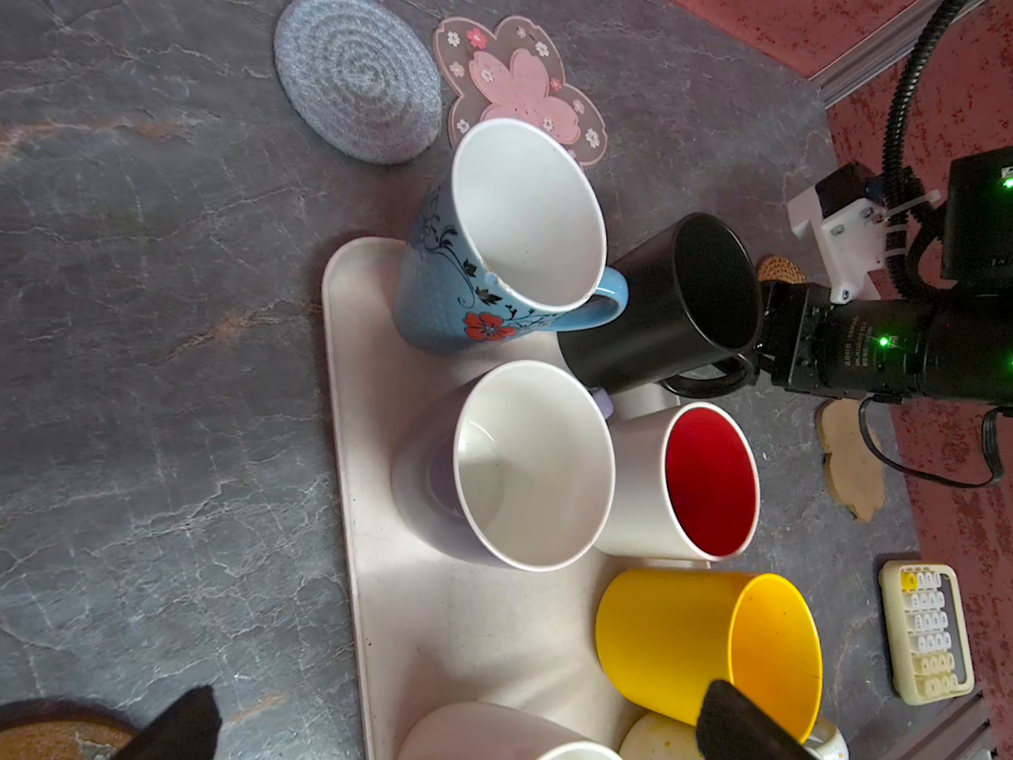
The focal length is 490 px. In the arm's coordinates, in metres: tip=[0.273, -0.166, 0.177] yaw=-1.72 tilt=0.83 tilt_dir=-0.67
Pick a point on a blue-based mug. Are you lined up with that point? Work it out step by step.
Blue-based mug: pixel (506, 234)
Where the gripper would land, going straight down: (295, 615)
Gap right in the picture ≈ 0.086 m
Gap up in the picture ≈ 0.184 m
Picture right, in the arm's axes = (cos(yaw), sin(yaw)) = (cos(-1.72), sin(-1.72)) = (-0.149, -0.989)
Picture up, in the arm's axes = (-sin(yaw), cos(yaw)) = (0.989, -0.149)
Move = gap right × picture right + gap up × picture up = 0.086 × (-0.149, -0.989) + 0.184 × (0.989, -0.149) = (0.169, -0.112) m
Goal = tip + move = (0.273, -0.166) + (0.169, -0.112) = (0.442, -0.278) m
Length of the move = √(0.169² + (-0.112)²) = 0.203 m
Lined up (within 0.02 m)? 0.203 ≥ 0.02, so no
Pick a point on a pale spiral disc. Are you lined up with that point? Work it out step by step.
Pale spiral disc: pixel (355, 76)
Where the gripper would land, going straight down: (295, 615)
Gap right in the picture ≈ 0.013 m
Gap up in the picture ≈ 0.291 m
Picture right, in the arm's axes = (cos(yaw), sin(yaw)) = (cos(-1.72), sin(-1.72)) = (-0.149, -0.989)
Picture up, in the arm's axes = (-sin(yaw), cos(yaw)) = (0.989, -0.149)
Move = gap right × picture right + gap up × picture up = 0.013 × (-0.149, -0.989) + 0.291 × (0.989, -0.149) = (0.286, -0.056) m
Goal = tip + move = (0.273, -0.166) + (0.286, -0.056) = (0.559, -0.222) m
Length of the move = √(0.286² + (-0.056)²) = 0.291 m
Lined up (within 0.02 m)? 0.291 ≥ 0.02, so no
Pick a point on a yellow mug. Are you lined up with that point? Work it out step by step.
Yellow mug: pixel (687, 640)
Where the gripper would land, going straight down: (295, 615)
Gap right in the picture ≈ 0.183 m
Gap up in the picture ≈ -0.014 m
Picture right, in the arm's axes = (cos(yaw), sin(yaw)) = (cos(-1.72), sin(-1.72)) = (-0.149, -0.989)
Picture up, in the arm's axes = (-sin(yaw), cos(yaw)) = (0.989, -0.149)
Move = gap right × picture right + gap up × picture up = 0.183 × (-0.149, -0.989) + (-0.014) × (0.989, -0.149) = (-0.041, -0.179) m
Goal = tip + move = (0.273, -0.166) + (-0.041, -0.179) = (0.232, -0.345) m
Length of the move = √((-0.041)² + (-0.179)²) = 0.184 m
Lined up (within 0.02 m)? 0.184 ≥ 0.02, so no
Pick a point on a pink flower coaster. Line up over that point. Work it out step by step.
Pink flower coaster: pixel (521, 83)
Where the gripper would land, going straight down: (295, 615)
Gap right in the picture ≈ 0.139 m
Gap up in the picture ≈ 0.352 m
Picture right, in the arm's axes = (cos(yaw), sin(yaw)) = (cos(-1.72), sin(-1.72)) = (-0.149, -0.989)
Picture up, in the arm's axes = (-sin(yaw), cos(yaw)) = (0.989, -0.149)
Move = gap right × picture right + gap up × picture up = 0.139 × (-0.149, -0.989) + 0.352 × (0.989, -0.149) = (0.327, -0.190) m
Goal = tip + move = (0.273, -0.166) + (0.327, -0.190) = (0.600, -0.356) m
Length of the move = √(0.327² + (-0.190)²) = 0.378 m
Lined up to begin with (within 0.02 m)? 0.378 ≥ 0.02, so no
